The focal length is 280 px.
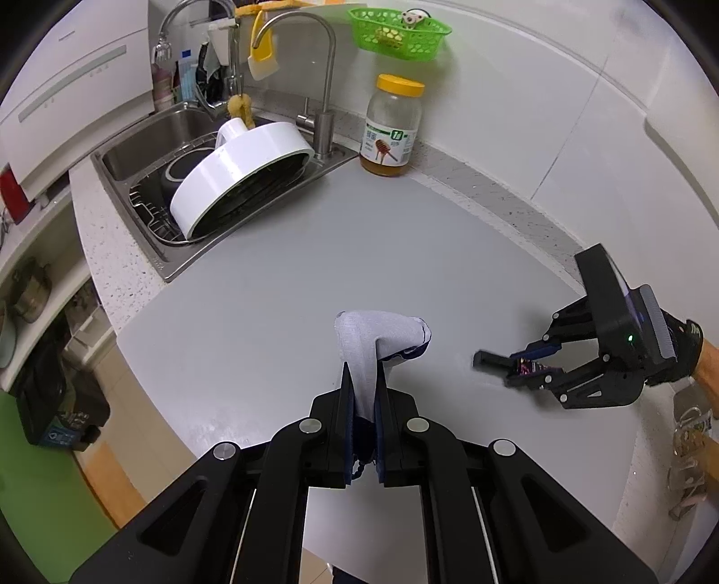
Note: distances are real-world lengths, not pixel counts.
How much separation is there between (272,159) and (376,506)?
0.368 metres

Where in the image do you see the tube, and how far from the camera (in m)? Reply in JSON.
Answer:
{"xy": [494, 361], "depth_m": 0.266}

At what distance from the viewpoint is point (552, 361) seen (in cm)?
30.2

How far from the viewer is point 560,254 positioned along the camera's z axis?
1.296 ft

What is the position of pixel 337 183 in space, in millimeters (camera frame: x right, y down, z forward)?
(-41, -194, 413)

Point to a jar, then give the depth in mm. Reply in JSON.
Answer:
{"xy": [393, 128], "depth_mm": 356}

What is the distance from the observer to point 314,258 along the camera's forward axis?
32.5 cm

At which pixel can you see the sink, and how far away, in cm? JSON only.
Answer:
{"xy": [179, 134], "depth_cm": 64.4}

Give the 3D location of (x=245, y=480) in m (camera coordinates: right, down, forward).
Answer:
(-0.035, 0.052, 0.064)

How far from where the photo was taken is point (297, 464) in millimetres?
62

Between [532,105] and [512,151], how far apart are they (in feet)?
0.304

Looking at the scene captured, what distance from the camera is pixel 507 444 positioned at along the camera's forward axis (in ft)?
0.212

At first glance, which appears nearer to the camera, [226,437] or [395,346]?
[395,346]

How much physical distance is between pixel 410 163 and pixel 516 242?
243mm

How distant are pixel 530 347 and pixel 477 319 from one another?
7.8 centimetres

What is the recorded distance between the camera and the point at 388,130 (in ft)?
1.179

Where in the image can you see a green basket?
(399, 33)

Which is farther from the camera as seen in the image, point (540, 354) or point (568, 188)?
point (568, 188)

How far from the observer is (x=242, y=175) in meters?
0.257

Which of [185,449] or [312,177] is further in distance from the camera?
[312,177]

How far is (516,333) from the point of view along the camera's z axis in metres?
0.316
